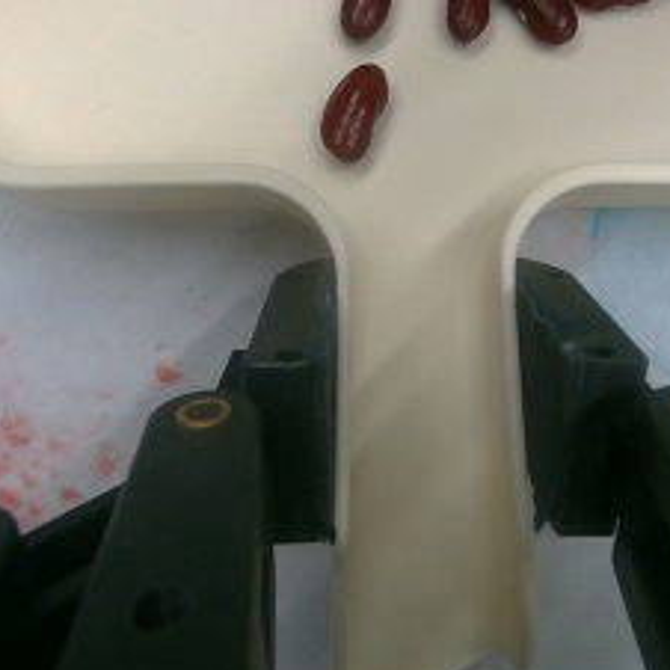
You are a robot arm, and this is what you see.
Q: Need the bean located at (x=360, y=96)'s length. Reply in plain English.
A: The physical length of the bean located at (x=360, y=96) comes to roughly 15 millimetres.
Q: How far off is the bean located at (x=360, y=96) from whoever took this picture? Reply in plain English.
A: Looking through the camera, the bean located at (x=360, y=96) is about 100 millimetres away.
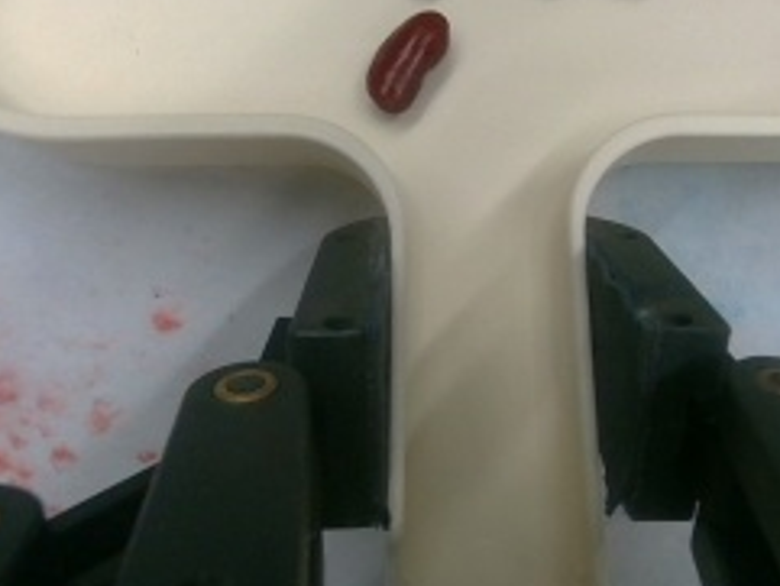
Q: How far off is the bean located at (x=412, y=50) from whoever took this picture? Reply in plain English.
A: Looking through the camera, the bean located at (x=412, y=50) is about 99 millimetres away.
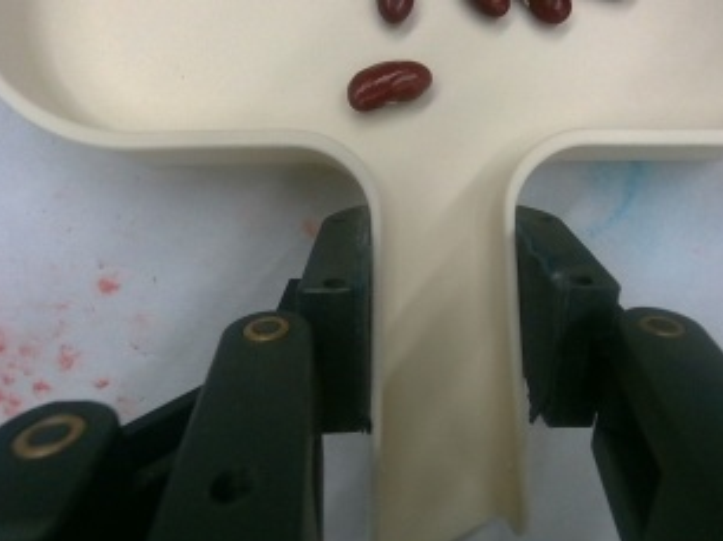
Q: How far off is the bean located at (x=395, y=81) from whoever took this picture? Reply in plain English.
A: Looking through the camera, the bean located at (x=395, y=81) is about 99 millimetres away.
